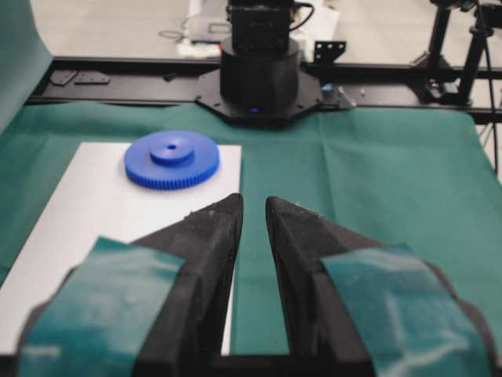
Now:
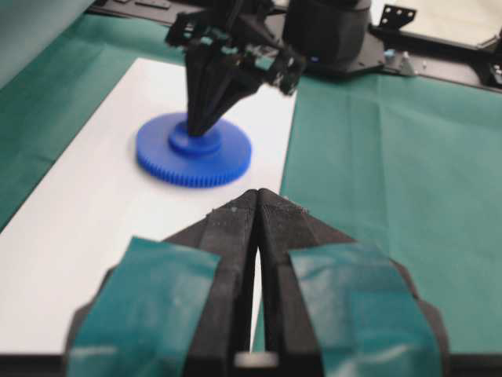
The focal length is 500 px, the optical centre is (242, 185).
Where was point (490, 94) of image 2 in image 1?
[429, 112]
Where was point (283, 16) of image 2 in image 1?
[218, 72]
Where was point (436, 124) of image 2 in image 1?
[380, 152]
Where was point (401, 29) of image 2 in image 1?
[336, 61]
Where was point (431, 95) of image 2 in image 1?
[371, 124]
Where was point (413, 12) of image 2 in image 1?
[343, 43]
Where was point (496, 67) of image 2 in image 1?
[432, 80]
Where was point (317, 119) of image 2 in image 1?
[264, 171]
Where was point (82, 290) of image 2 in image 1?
out of view
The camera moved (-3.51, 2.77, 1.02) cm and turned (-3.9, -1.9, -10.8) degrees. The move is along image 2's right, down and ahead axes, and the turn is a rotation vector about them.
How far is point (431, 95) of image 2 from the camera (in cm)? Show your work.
Match in image 1: (371, 124)
Lens distortion: small
With the camera's turn undone = (371, 124) rotated by (3.9, 1.9, 10.8) degrees = (403, 116)
Disparity in x = 403 - 431 = -28 px
Pixels from centre = 403 - 242 = 161 px
Depth = (focal length * move right - pixels from centre * move ahead) / disparity = (500 * (-3.51) - 161 * 1.02) / (-28) = (-1755 - 164.22) / (-28) = -1919.22 / (-28) = 68.5 cm
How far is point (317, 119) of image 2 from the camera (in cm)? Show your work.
Match in image 1: (264, 171)
Lens distortion: small
With the camera's turn undone = (264, 171) rotated by (3.9, 1.9, 10.8) degrees = (286, 143)
Disparity in x = 286 - 317 = -31 px
Pixels from centre = 286 - 242 = 44 px
Depth = (focal length * move right - pixels from centre * move ahead) / disparity = (500 * (-3.51) - 44 * 1.02) / (-31) = (-1755 - 44.88) / (-31) = -1799.88 / (-31) = 58.1 cm
